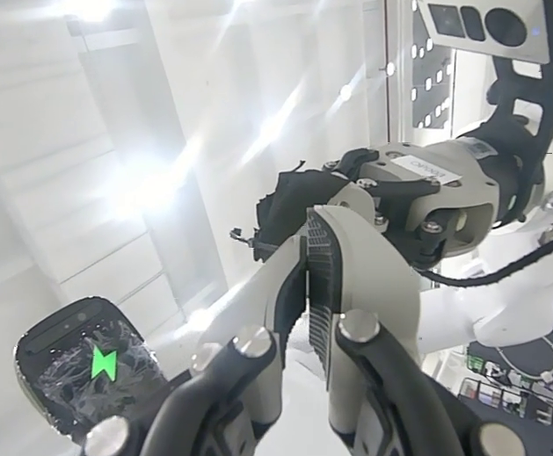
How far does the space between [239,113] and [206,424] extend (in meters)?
5.777

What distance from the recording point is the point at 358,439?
0.290 feet

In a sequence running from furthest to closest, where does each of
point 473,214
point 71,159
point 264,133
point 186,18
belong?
point 264,133, point 186,18, point 71,159, point 473,214

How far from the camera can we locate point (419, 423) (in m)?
0.067

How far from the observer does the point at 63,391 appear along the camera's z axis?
21.21 inches

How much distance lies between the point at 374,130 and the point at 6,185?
6.078 metres

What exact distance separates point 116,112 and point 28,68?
0.885m

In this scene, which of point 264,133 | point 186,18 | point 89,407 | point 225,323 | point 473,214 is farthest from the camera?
point 264,133

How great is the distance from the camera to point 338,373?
0.287ft

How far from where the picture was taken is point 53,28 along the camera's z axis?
4054mm

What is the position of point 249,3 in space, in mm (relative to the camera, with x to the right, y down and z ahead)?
(-348, -3083, 5445)

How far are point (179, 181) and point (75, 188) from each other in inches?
50.68

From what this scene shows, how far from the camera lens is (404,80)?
7.663 m

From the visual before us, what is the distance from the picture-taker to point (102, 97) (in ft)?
14.776

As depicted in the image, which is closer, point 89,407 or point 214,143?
point 89,407

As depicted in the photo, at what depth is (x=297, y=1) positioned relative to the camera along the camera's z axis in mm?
6044

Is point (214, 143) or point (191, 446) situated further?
point (214, 143)

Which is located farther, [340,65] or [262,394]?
[340,65]

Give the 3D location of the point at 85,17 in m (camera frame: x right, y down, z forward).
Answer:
(-1.982, -2.218, 4.304)

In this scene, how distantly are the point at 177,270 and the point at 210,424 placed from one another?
5512mm

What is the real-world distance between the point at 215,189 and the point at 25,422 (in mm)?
3316

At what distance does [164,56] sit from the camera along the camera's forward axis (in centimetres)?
476.7

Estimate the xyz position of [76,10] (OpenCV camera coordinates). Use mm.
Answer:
(-2049, -2244, 4242)
